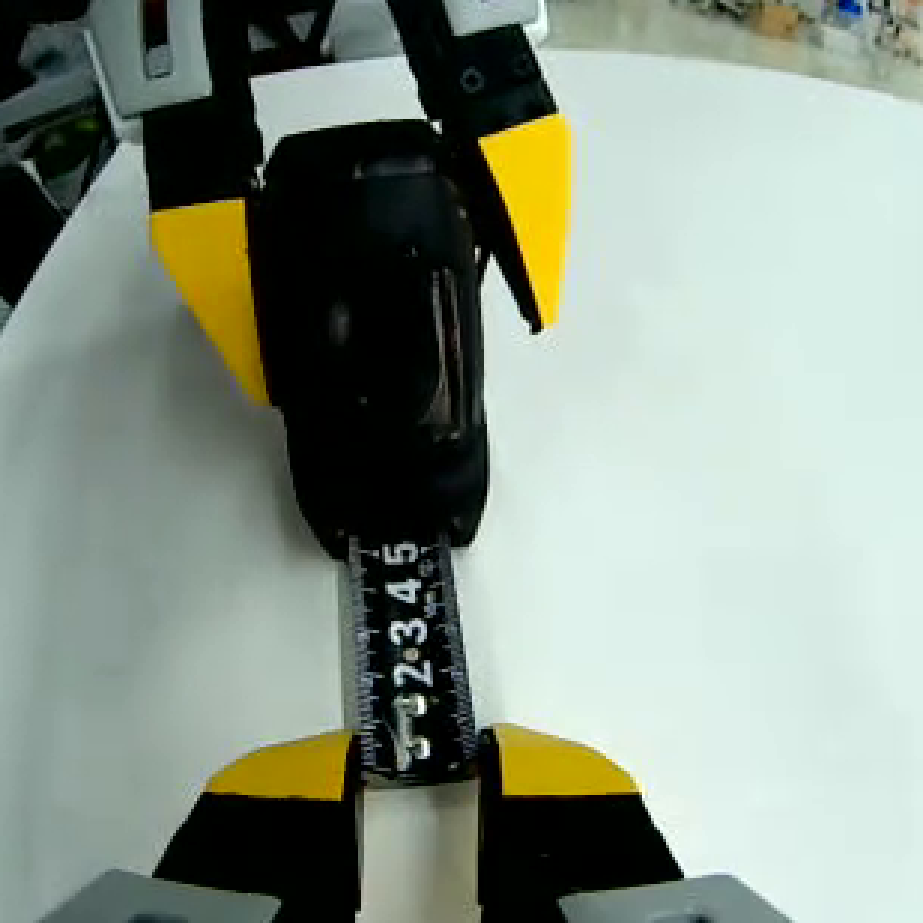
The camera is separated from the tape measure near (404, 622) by 13.2 centimeters.
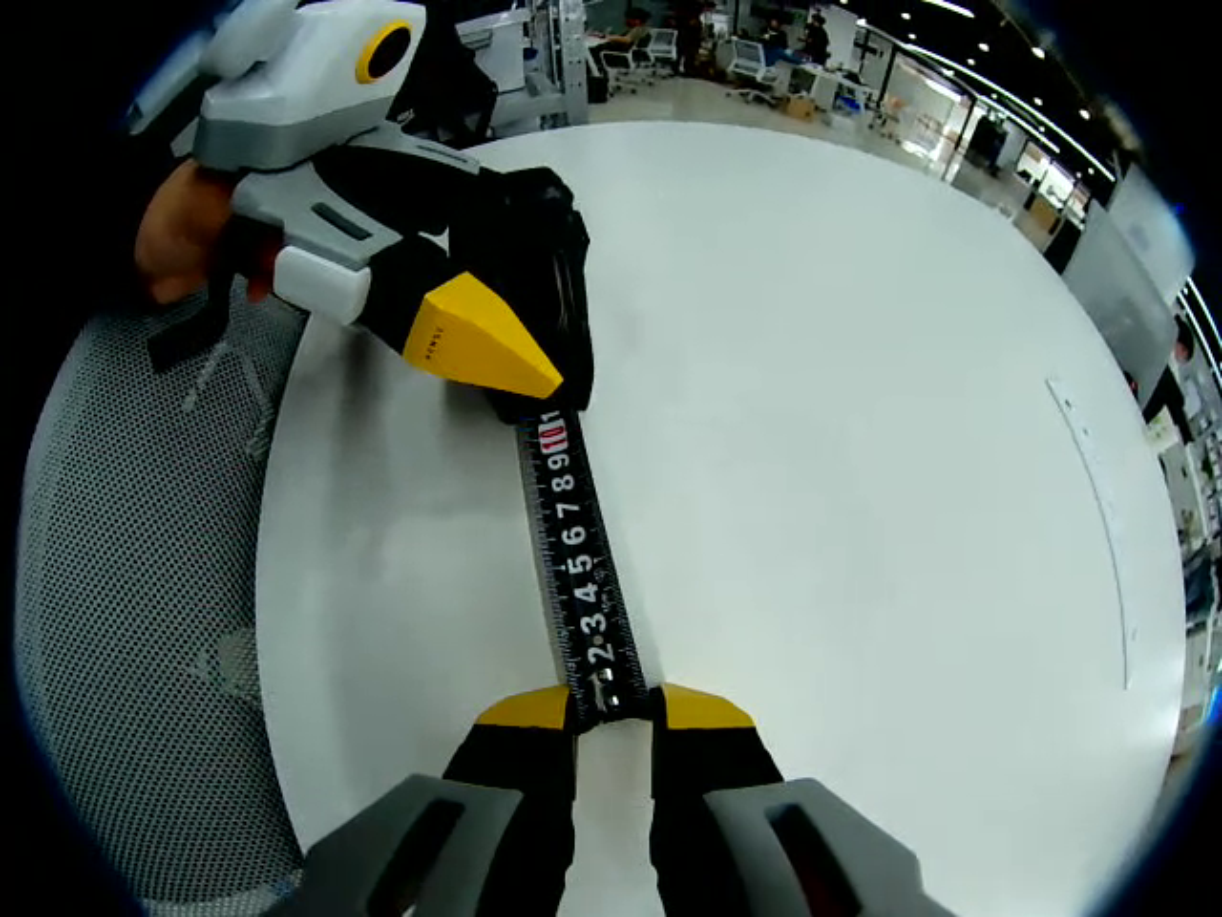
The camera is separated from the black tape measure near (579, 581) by 11.8 centimeters.
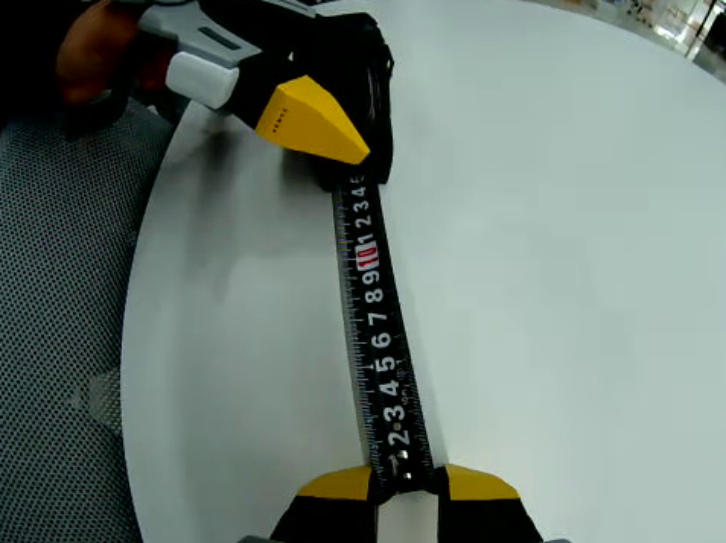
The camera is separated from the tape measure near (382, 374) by 11.9 centimeters.
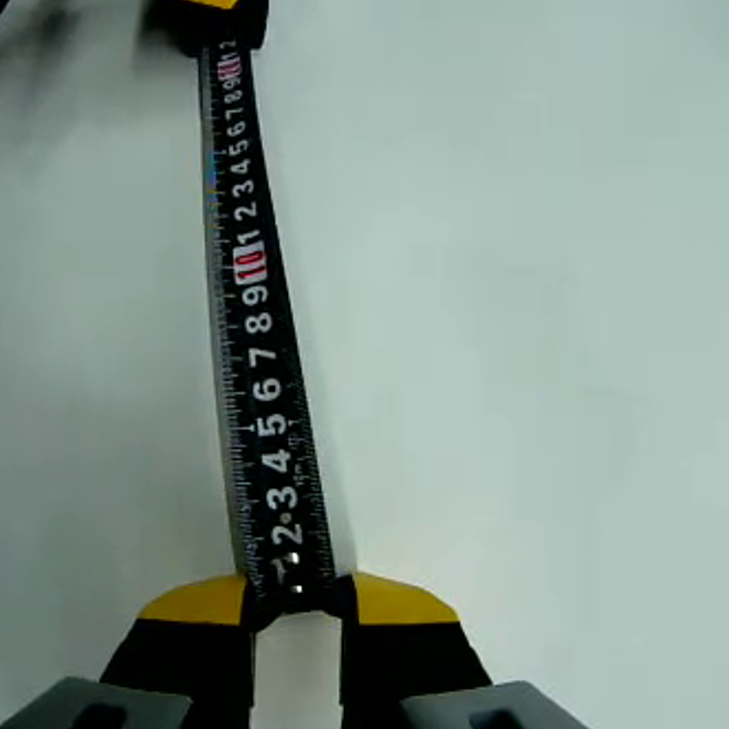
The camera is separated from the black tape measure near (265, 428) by 11.9 centimeters.
